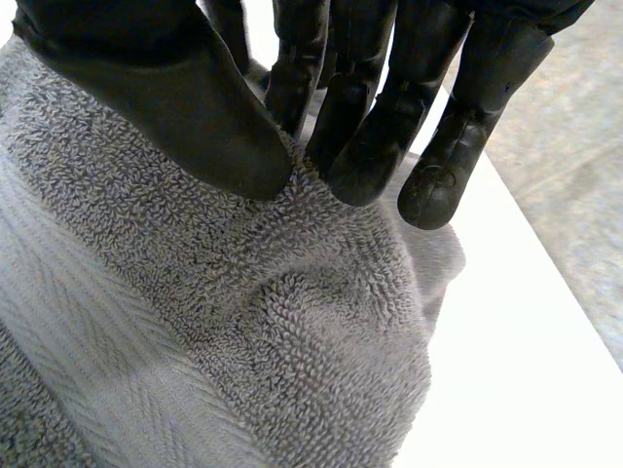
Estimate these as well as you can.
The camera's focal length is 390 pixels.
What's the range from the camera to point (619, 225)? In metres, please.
about 0.569 metres

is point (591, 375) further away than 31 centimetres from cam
yes

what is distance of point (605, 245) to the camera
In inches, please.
about 22.9 inches

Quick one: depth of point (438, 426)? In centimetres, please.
about 34.5 centimetres

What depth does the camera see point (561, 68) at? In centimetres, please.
about 61.8 centimetres

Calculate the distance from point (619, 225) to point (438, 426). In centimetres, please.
about 45.4 centimetres

